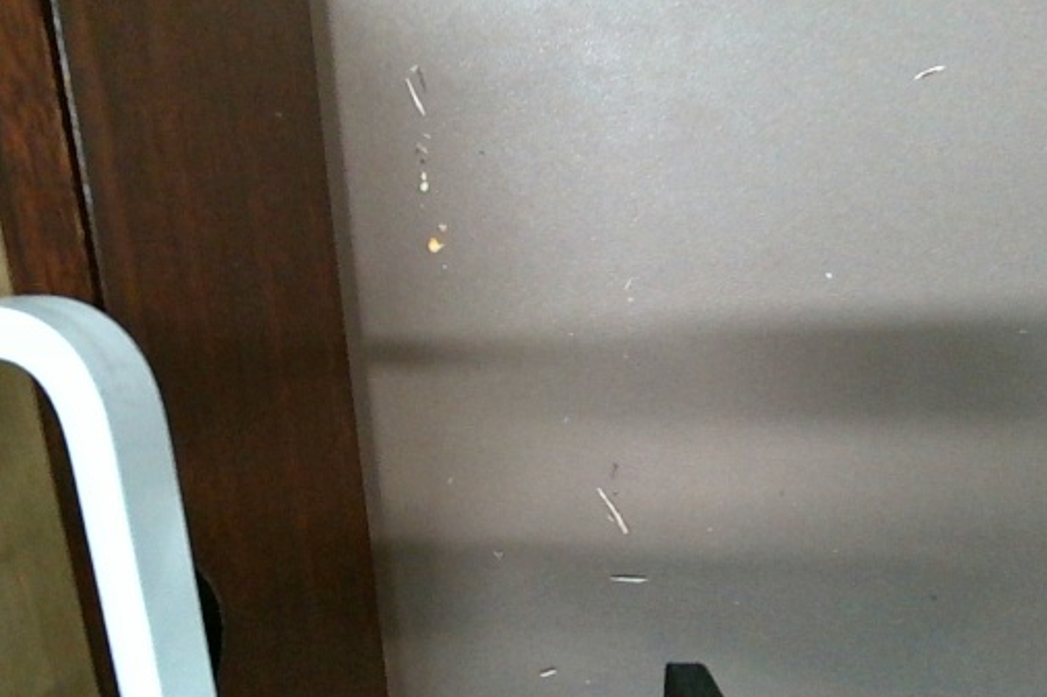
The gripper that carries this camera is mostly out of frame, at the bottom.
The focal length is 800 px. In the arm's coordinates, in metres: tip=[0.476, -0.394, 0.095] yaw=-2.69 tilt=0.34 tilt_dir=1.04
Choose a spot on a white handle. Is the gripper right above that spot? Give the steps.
White handle: at (85, 360)
Going straight down, the gripper lands at: (539, 486)
Gap right in the picture ≈ -0.033 m
Gap up in the picture ≈ 0.077 m
Picture right, in the arm's axes = (cos(yaw), sin(yaw)) = (cos(-2.69), sin(-2.69)) = (-0.900, -0.436)
Picture up, in the arm's axes = (-sin(yaw), cos(yaw)) = (0.436, -0.900)
Move = gap right · picture right + gap up · picture up = -0.033 · (-0.900, -0.436) + 0.077 · (0.436, -0.900) = (0.063, -0.055) m
Target = tip + move = (0.476, -0.394) + (0.063, -0.055) = (0.539, -0.449) m
Distance to move = √(0.063² + (-0.055)²) = 0.084 m
Lined up (within 0.02 m)? 0.084 ≥ 0.02, so no
